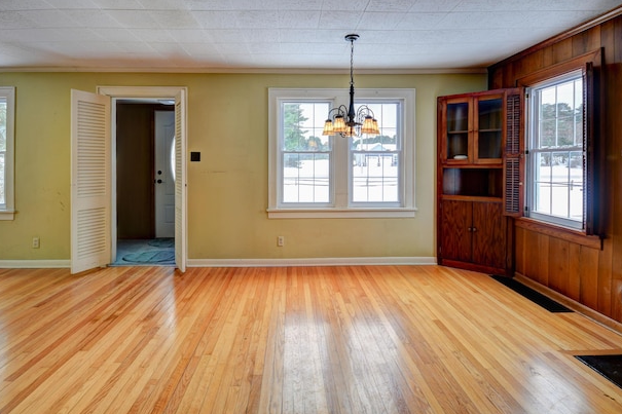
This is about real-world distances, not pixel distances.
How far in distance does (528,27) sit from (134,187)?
6.43 meters

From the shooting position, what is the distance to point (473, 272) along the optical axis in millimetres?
5049

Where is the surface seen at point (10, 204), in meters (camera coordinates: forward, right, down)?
(5.34, -3.84, -0.03)

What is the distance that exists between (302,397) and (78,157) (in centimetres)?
421

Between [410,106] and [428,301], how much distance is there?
104 inches

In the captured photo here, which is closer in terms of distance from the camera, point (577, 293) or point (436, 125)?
point (577, 293)

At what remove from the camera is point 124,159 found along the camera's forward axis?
7.37 metres

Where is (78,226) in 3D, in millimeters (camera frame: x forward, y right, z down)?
(5016, -2798, 236)

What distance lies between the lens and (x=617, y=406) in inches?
86.2

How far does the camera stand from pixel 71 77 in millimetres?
5327

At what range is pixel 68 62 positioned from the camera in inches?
199

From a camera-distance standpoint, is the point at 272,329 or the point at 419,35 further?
the point at 419,35

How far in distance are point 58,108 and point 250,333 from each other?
4148 millimetres

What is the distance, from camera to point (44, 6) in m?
3.33

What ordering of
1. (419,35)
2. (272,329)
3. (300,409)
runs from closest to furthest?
(300,409), (272,329), (419,35)

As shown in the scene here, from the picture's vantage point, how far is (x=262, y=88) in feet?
17.6

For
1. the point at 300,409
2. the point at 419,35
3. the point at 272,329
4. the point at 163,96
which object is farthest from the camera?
the point at 163,96

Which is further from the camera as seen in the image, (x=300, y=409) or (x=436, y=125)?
(x=436, y=125)

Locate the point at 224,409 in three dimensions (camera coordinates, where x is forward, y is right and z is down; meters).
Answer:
(2.18, -0.45, 1.07)

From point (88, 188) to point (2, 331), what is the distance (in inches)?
89.7

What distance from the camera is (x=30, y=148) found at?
5.33m

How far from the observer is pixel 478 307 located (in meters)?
3.81

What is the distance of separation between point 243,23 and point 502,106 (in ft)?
10.0
